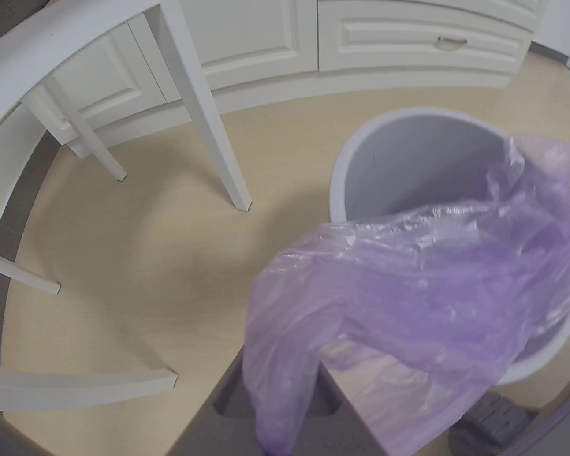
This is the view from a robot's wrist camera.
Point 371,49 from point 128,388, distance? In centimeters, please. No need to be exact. Around 79 centimeters, point to point.
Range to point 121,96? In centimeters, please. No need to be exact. It's about 44 centimeters away.
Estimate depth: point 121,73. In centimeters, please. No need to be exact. About 39 centimeters.
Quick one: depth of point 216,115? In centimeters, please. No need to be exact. 25 centimeters or so.
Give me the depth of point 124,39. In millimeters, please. Roughly 323 millimeters from the viewpoint.
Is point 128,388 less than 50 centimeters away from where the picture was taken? Yep.
